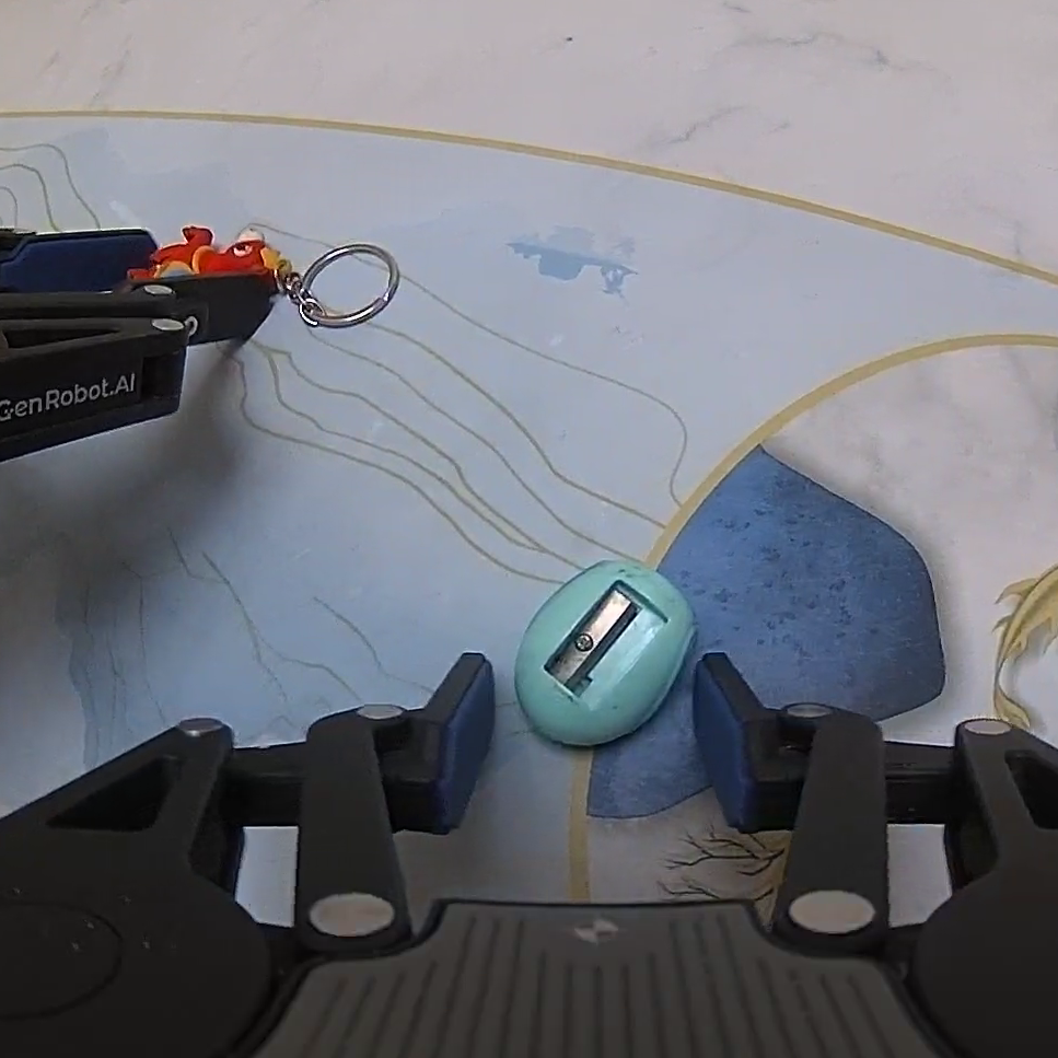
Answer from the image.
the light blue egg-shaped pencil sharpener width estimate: 3 cm
